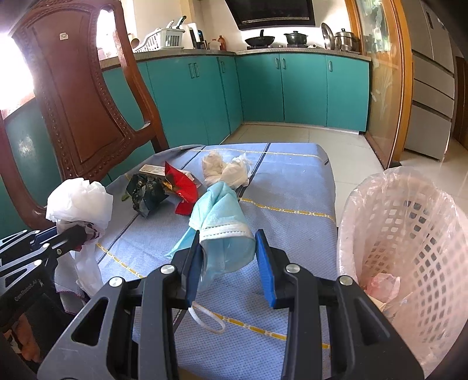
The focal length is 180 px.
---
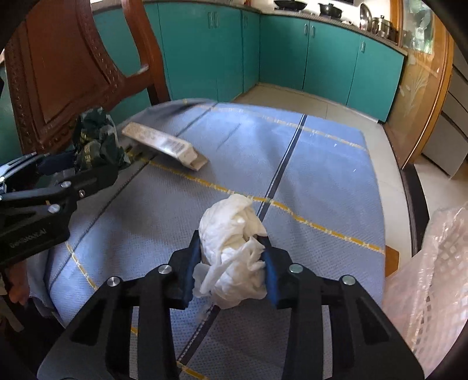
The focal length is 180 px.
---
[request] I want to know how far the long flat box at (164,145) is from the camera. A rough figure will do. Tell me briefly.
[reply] 0.18 m.
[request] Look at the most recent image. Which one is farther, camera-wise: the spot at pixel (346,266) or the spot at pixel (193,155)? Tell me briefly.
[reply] I'd go with the spot at pixel (193,155).
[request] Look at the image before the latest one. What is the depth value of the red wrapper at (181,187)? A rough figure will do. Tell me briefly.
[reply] 0.24 m from the camera.
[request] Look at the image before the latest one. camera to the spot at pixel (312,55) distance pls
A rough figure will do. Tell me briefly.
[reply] Close to 1.10 m.
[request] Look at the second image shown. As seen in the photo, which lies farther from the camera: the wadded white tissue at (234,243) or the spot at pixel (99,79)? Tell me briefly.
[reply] That would be the spot at pixel (99,79).
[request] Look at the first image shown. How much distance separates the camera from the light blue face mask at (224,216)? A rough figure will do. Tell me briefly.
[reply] That's 0.12 m.
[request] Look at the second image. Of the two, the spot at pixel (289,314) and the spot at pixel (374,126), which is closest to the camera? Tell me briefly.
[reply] the spot at pixel (289,314)
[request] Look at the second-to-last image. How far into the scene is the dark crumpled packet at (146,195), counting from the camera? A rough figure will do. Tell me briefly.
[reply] 0.25 m.
